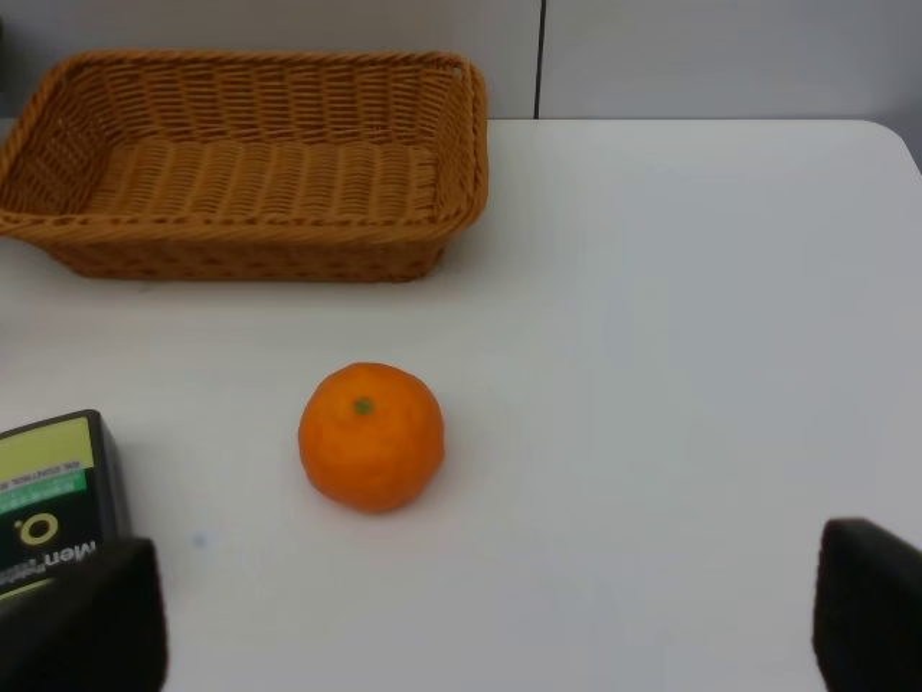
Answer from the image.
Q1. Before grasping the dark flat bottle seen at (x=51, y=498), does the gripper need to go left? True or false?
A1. True

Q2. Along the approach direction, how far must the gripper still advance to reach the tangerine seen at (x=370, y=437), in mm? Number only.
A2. 258

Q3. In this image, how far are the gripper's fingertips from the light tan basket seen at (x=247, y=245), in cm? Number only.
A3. 42.1

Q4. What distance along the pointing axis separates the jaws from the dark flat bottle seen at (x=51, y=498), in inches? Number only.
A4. 9.8

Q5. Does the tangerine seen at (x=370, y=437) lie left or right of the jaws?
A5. left

